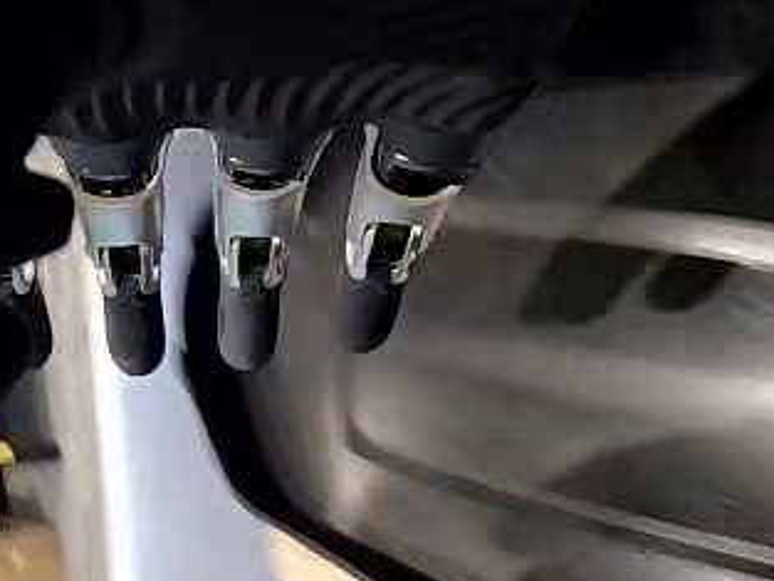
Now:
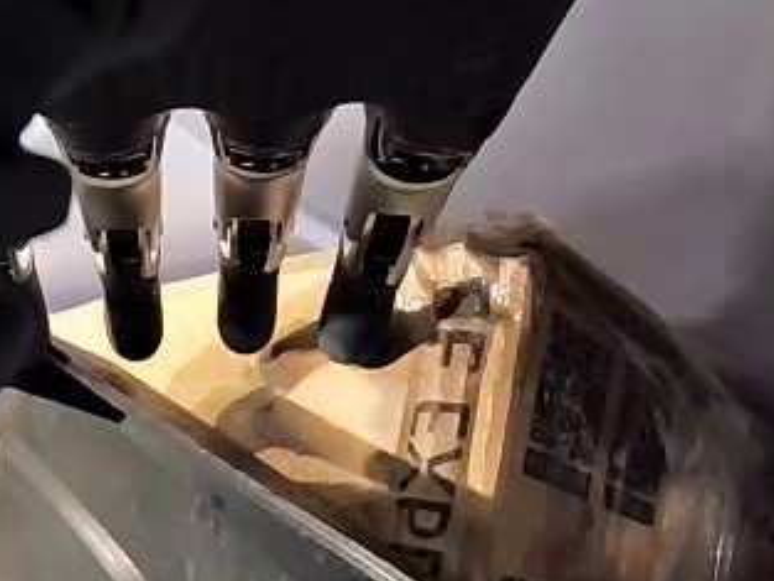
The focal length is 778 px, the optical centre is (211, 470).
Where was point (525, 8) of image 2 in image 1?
on the gripper
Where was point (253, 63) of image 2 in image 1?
on the gripper
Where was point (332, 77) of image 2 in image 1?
on the gripper
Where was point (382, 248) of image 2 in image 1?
on the gripper
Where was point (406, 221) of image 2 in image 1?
on the gripper
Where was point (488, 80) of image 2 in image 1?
on the gripper
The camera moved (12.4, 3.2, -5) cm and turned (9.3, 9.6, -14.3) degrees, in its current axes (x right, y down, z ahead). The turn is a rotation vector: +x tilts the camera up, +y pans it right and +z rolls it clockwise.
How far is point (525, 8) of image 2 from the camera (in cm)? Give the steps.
In image 1: it moves with the camera, so can't triangulate
Estimated depth ≈ 7.2 cm
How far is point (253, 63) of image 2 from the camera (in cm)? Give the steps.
In image 1: it moves with the camera, so can't triangulate
Estimated depth ≈ 7.6 cm
